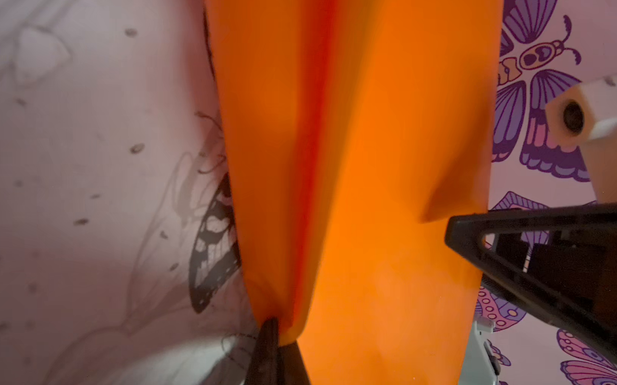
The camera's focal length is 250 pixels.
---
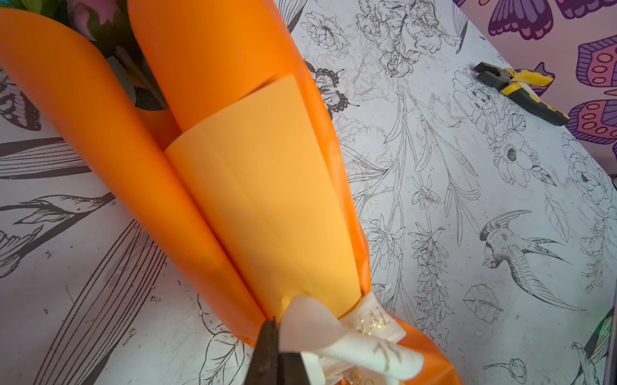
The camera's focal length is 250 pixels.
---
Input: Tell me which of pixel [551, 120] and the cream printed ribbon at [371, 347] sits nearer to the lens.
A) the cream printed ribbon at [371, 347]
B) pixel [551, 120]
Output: A) the cream printed ribbon at [371, 347]
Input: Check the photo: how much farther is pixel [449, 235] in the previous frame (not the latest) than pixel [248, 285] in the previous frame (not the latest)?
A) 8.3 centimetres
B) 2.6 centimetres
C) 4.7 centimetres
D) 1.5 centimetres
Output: C) 4.7 centimetres
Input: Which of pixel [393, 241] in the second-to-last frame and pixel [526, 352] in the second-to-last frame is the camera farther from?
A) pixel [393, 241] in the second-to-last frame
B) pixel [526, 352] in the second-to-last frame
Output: B) pixel [526, 352] in the second-to-last frame
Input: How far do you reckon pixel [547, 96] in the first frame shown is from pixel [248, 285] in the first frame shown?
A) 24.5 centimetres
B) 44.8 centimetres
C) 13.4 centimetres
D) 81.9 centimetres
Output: B) 44.8 centimetres
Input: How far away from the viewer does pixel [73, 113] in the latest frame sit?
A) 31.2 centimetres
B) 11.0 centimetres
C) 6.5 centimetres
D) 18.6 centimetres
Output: B) 11.0 centimetres
